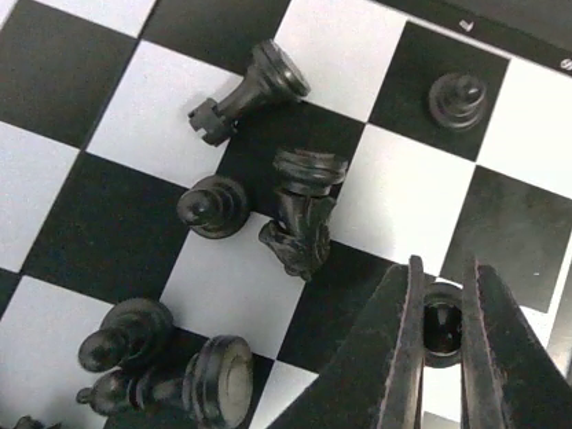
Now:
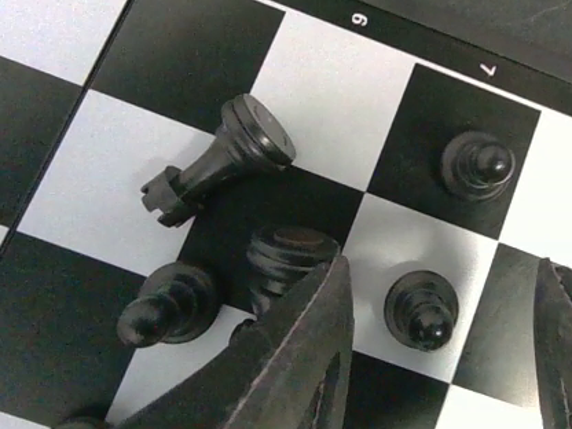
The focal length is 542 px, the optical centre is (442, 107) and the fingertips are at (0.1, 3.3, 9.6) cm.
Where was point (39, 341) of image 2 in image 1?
[105, 237]
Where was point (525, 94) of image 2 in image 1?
[497, 45]
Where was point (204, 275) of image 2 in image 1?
[237, 186]
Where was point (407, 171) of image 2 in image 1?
[401, 106]
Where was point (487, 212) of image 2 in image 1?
[466, 139]
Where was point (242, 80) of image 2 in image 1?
[266, 32]
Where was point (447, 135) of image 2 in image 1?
[433, 78]
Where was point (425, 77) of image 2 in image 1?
[414, 31]
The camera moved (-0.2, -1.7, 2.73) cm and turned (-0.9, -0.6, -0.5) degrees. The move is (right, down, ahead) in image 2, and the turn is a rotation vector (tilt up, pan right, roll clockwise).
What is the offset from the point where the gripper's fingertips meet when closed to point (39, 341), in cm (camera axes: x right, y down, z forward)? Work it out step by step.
In image 1: (105, 237)
Lens distortion: small
Corrected for the turn = (105, 237) rotated by (0.9, 0.6, 0.5) degrees = (113, 224)
Parallax in y = 224 - 341 = -117 px
Pixels from centre = 224 - 107 = 117 px
Depth = (focal length * move down - pixels from centre * move ahead) / parallax = (542 * (-1.7) - 117 * 2.73) / (-117) = (-921.4 - 319.41) / (-117) = -1240.81 / (-117) = 10.6 cm
Right of the camera = (x - centre x) * depth / focal length = (39 - 442) * 10.6 / 542 = -7.9 cm
Down from the camera = (y - centre y) * depth / focal length = (341 - 107) * 10.6 / 542 = 4.6 cm
Offset = (right, down, depth) - fingertips = (-7.9, 4.6, 10.6) - (0.1, 3.3, 9.6) = (-8.0, 1.3, 1.0) cm
Is that point where the fingertips would close? no
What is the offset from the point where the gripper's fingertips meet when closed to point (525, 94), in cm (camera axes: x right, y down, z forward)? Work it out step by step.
In image 1: (497, 45)
Lens distortion: small
Corrected for the turn = (497, 45) rotated by (0.9, 0.6, 0.5) degrees = (503, 37)
Parallax in y = 37 - 94 = -57 px
Pixels from centre = 37 - 107 = -70 px
Depth = (focal length * move down - pixels from centre * move ahead) / parallax = (542 * (-1.7) - (-70) * 2.73) / (-57) = (-921.4 - (-191.1)) / (-57) = -730.3 / (-57) = 12.8 cm
Right of the camera = (x - centre x) * depth / focal length = (525 - 442) * 12.8 / 542 = 2.0 cm
Down from the camera = (y - centre y) * depth / focal length = (94 - 107) * 12.8 / 542 = -0.3 cm
Offset = (right, down, depth) - fingertips = (2.0, -0.3, 12.8) - (0.1, 3.3, 9.6) = (1.9, -3.6, 3.2) cm
Is that point where the fingertips would close? no
